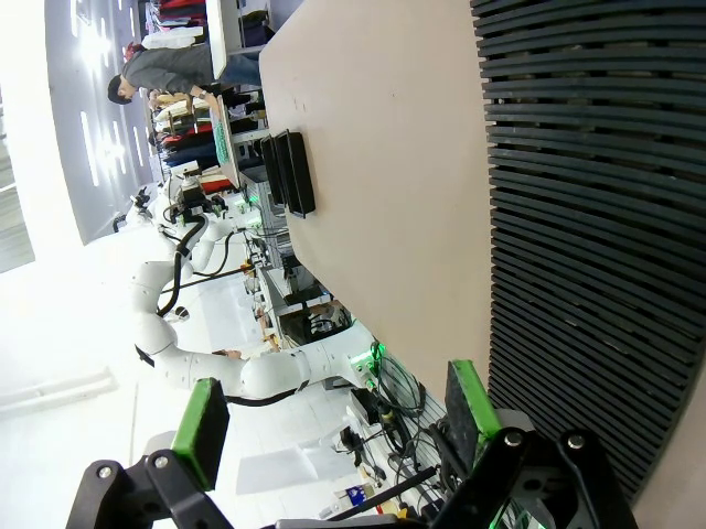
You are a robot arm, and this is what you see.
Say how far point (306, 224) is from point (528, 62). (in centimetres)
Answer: 75.4 centimetres.
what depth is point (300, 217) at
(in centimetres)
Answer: 97.5 centimetres.
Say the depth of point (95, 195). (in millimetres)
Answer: 4058 millimetres.
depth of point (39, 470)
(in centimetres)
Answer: 263.8 centimetres.
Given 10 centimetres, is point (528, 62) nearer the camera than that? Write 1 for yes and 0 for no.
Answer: 0
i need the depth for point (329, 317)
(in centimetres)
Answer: 339.7 centimetres.
